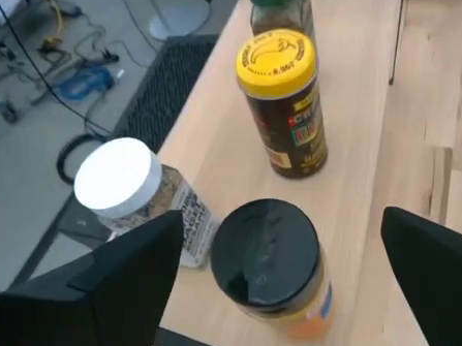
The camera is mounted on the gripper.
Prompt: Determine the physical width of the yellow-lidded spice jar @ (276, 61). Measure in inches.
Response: Roughly 1.8 in.

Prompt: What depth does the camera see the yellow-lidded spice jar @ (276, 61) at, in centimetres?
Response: Estimated at 19.1 cm.

